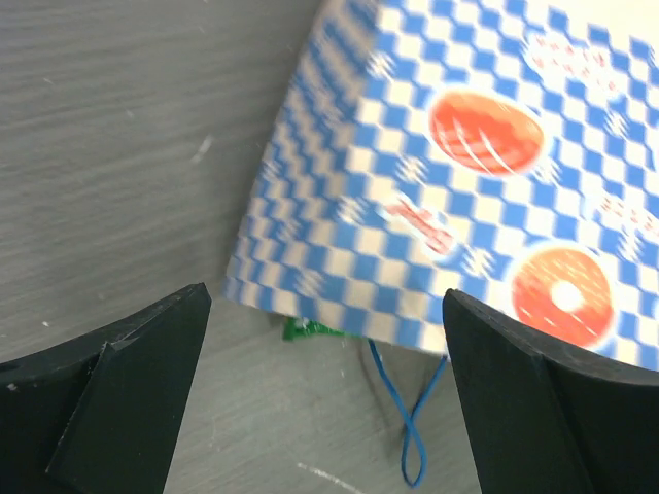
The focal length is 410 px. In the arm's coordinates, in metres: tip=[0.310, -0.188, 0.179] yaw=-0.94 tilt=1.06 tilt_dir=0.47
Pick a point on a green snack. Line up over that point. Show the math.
Green snack: pixel (299, 326)
Spot straight below the gripper: (311, 296)
Gap right in the picture ≈ 0.019 m, ignoring height (the point only appears left of the landing spot because of the viewpoint)
Gap up in the picture ≈ -0.016 m
Picture right, in the arm's axes = (cos(yaw), sin(yaw)) = (cos(-0.94), sin(-0.94)) = (0.590, -0.808)
Picture up, in the arm's axes = (-sin(yaw), cos(yaw)) = (0.808, 0.590)
Move = gap right × picture right + gap up × picture up = 0.019 × (0.590, -0.808) + (-0.016) × (0.808, 0.590) = (-0.002, -0.025) m
Target = tip + move = (0.310, -0.188) + (-0.002, -0.025) = (0.308, -0.213) m
Distance to move = √((-0.002)² + (-0.025)²) = 0.025 m
Already lined up (within 0.02 m)? 0.025 ≥ 0.02, so no
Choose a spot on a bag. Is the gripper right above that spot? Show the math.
Bag: pixel (465, 144)
Spot straight below the gripper: (311, 296)
Gap right in the picture ≈ 0.063 m
Gap up in the picture ≈ 0.066 m
Picture right, in the arm's axes = (cos(yaw), sin(yaw)) = (cos(-0.94), sin(-0.94)) = (0.590, -0.808)
Picture up, in the arm's axes = (-sin(yaw), cos(yaw)) = (0.808, 0.590)
Move = gap right × picture right + gap up × picture up = 0.063 × (0.590, -0.808) + 0.066 × (0.808, 0.590) = (0.090, -0.012) m
Target = tip + move = (0.310, -0.188) + (0.090, -0.012) = (0.400, -0.200) m
Distance to move = √(0.090² + (-0.012)²) = 0.091 m
Lined up (within 0.02 m)? 0.091 ≥ 0.02, so no
